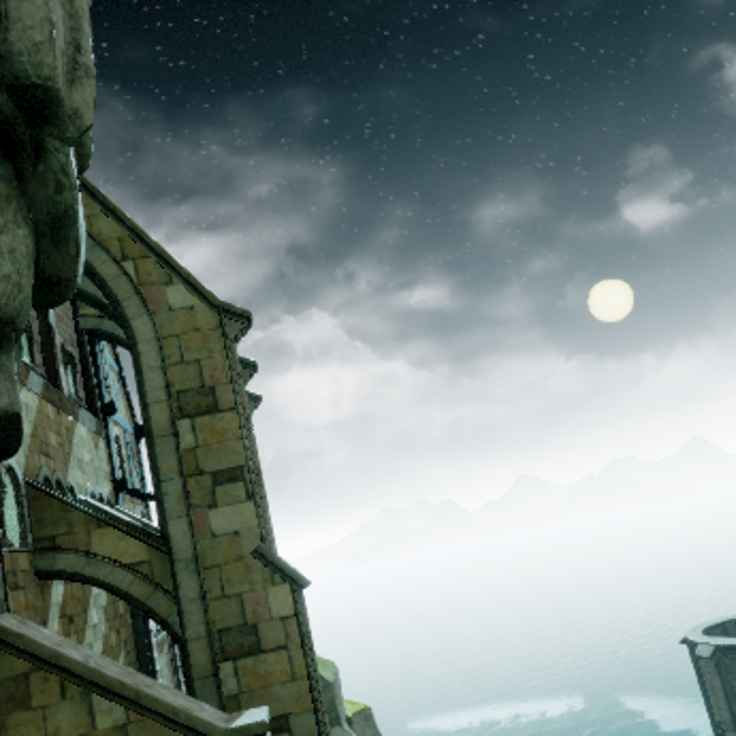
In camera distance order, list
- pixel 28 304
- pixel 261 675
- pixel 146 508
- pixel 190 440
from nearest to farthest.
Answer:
pixel 28 304, pixel 261 675, pixel 190 440, pixel 146 508

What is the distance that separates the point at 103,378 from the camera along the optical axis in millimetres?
24581

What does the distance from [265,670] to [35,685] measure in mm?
5424

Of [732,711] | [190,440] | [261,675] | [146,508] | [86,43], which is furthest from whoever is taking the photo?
[732,711]

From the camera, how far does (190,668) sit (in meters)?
13.8

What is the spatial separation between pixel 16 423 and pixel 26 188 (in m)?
3.35

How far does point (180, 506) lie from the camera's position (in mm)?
14641

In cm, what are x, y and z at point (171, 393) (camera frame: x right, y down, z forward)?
(-453, 64, 1532)

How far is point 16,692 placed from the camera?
9652 millimetres

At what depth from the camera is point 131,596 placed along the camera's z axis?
14112 mm

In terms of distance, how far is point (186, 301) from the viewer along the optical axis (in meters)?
16.0

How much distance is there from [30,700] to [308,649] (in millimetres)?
6094

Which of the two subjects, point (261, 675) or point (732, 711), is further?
point (732, 711)

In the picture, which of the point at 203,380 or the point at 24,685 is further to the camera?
the point at 203,380

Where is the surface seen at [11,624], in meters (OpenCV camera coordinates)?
(-5.54, 3.98, 10.02)

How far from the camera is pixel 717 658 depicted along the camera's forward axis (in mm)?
31844

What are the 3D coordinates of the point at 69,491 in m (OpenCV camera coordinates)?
(-8.18, 3.42, 17.93)

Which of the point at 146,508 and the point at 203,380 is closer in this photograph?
the point at 203,380

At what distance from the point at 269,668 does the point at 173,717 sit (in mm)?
4608

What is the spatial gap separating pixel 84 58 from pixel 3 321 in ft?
13.6

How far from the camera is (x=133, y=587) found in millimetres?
14134

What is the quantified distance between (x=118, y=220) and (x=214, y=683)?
35.5ft

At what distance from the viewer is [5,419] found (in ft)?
28.9
